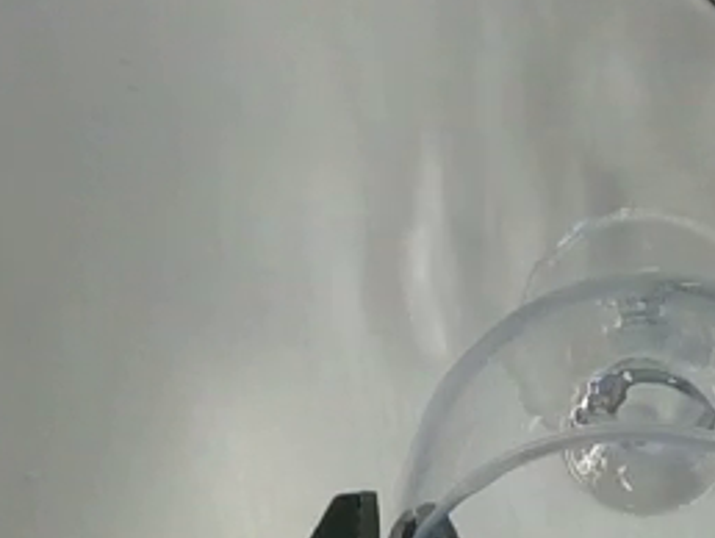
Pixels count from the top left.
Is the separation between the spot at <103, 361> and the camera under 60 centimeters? Yes.
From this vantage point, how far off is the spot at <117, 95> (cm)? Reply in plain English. Estimated at 35.9 centimeters.
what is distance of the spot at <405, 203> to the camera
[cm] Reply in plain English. The camera is 37.8 centimeters from the spot at <405, 203>.
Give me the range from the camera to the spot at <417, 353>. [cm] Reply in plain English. Looks like 38.1 centimeters.
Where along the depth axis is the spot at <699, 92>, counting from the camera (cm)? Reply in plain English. It's roughly 39.4 centimeters from the lens.
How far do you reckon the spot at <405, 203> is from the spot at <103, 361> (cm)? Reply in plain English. 11.5 centimeters or so.
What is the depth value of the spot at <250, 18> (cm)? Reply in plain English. It's about 36.6 centimeters away.
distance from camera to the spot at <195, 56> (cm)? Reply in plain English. It's roughly 36.3 centimeters from the lens.
